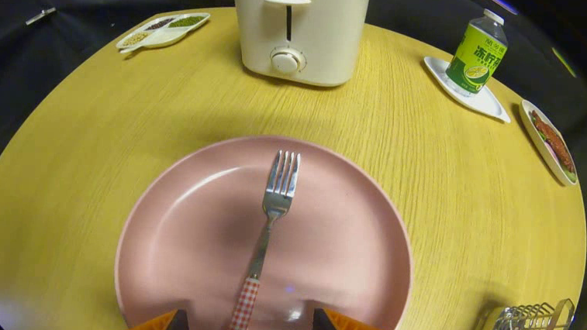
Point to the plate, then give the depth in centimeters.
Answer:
(363,185), 18.7 centimeters

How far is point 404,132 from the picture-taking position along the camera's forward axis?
0.249 m

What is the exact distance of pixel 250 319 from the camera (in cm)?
13.8

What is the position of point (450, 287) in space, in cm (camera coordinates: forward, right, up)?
(16.1, 13.9, -10.4)

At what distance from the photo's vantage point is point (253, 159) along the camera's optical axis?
199 millimetres

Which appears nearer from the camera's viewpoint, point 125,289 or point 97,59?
point 125,289

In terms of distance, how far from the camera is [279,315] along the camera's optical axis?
0.465 feet

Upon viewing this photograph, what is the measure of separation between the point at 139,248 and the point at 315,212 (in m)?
0.136

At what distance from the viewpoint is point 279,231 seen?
17.6 centimetres

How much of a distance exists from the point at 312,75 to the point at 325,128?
0.231ft

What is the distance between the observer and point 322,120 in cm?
24.9

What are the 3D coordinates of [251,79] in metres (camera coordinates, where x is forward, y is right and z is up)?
(0.286, -0.045, 0.119)

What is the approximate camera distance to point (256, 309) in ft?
0.469

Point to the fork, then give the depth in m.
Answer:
[258,263], 0.158 m

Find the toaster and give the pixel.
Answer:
(301, 25)

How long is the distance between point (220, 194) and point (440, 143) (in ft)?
0.764

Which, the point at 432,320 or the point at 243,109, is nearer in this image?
the point at 432,320

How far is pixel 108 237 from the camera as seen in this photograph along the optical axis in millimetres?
166

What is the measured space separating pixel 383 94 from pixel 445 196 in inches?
5.89

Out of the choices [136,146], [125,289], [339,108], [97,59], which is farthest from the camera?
[97,59]
